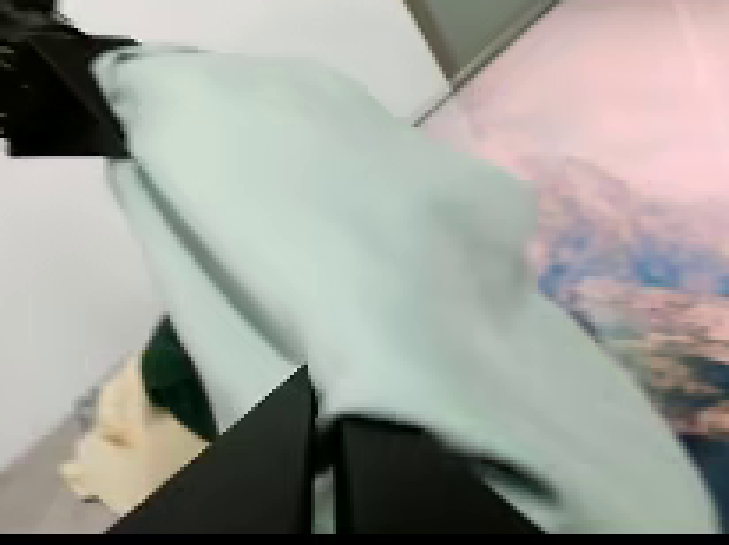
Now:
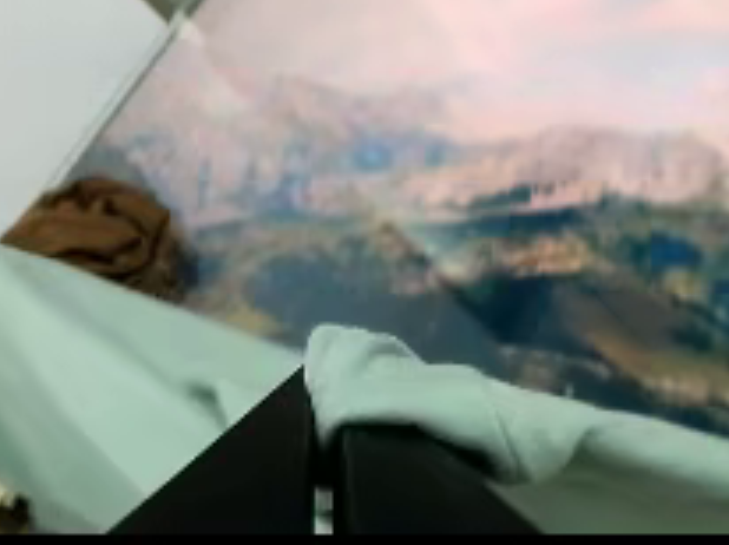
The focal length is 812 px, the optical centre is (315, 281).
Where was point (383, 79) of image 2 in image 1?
[685, 192]
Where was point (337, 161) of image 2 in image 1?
[615, 263]
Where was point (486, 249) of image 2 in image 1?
out of view
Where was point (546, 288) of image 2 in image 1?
out of view
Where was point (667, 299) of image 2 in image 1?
out of view
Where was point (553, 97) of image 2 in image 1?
out of view
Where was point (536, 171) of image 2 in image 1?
out of view
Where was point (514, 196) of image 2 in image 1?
out of view
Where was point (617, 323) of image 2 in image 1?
out of view
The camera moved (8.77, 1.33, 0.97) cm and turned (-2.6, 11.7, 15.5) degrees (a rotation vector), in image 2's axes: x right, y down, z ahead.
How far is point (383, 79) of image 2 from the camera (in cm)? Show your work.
Same point in image 1: (685, 192)
Lens distortion: small
Corrected for the turn = (685, 192) rotated by (2.6, -11.7, -15.5) degrees = (464, 93)
Shift in x = 464 - 383 = 81 px
Pixels from centre = 464 - 315 = 149 px
Depth = (focal length × move right - pixels from centre × move ahead) / shift = (812 × 8.77 - 149 × 0.97) / 81 = (7121.24 - 144.53) / 81 = 6976.71 / 81 = 86.1 cm
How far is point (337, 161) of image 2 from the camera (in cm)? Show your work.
Same point in image 1: (615, 263)
Lens distortion: small
Corrected for the turn = (615, 263) rotated by (2.6, -11.7, -15.5) degrees = (421, 174)
Shift in x = 421 - 337 = 84 px
Pixels from centre = 421 - 315 = 106 px
Depth = (focal length × move right - pixels from centre × move ahead) / shift = (812 × 8.77 - 106 × 0.97) / 84 = (7121.24 - 102.82) / 84 = 7018.42 / 84 = 83.6 cm
